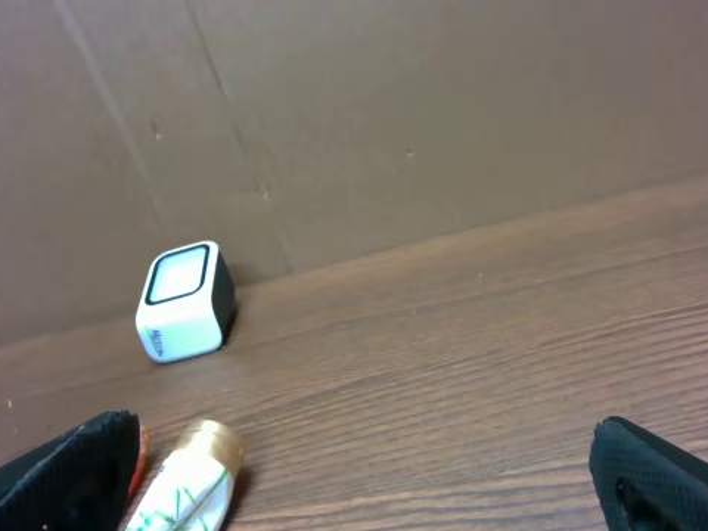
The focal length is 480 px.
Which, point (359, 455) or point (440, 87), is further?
point (440, 87)

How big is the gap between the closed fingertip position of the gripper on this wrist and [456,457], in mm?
244

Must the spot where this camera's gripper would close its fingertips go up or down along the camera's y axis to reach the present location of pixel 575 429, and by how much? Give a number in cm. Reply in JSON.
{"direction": "down", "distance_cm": 7.1}

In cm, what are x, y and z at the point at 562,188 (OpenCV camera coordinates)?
(26.5, -9.8, 59.9)

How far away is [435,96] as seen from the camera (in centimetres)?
56.1

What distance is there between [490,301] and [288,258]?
30.5 centimetres

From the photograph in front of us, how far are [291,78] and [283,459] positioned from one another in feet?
1.369

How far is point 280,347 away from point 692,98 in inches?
21.70

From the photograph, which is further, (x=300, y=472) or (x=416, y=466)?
(x=300, y=472)

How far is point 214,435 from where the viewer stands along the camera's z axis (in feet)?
1.080

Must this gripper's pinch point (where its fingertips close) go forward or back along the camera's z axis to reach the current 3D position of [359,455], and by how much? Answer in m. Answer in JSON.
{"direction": "forward", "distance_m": 0.243}

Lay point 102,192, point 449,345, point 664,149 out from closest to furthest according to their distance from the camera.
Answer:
1. point 449,345
2. point 664,149
3. point 102,192

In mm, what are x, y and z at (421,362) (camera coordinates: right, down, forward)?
(58, 83, 409)

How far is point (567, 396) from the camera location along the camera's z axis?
1.081 ft

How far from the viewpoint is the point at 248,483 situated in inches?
13.59

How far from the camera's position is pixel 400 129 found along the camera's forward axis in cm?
57.9

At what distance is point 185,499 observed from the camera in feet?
0.947

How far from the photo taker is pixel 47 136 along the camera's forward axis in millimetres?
610

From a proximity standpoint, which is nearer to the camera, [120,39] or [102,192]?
[120,39]

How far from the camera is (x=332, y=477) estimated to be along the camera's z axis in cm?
32.7

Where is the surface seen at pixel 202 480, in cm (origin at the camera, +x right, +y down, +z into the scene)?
(-9.4, 13.4, 30.0)

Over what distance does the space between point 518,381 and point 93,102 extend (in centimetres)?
57.4

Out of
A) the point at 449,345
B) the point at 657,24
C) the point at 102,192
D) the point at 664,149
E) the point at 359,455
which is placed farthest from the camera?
the point at 102,192

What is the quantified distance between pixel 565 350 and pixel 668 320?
83 mm

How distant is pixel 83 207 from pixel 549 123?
61.2 cm

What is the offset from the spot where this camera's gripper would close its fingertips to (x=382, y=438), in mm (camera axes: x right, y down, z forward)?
(19, 91, 250)

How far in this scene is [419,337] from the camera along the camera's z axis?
44.4cm
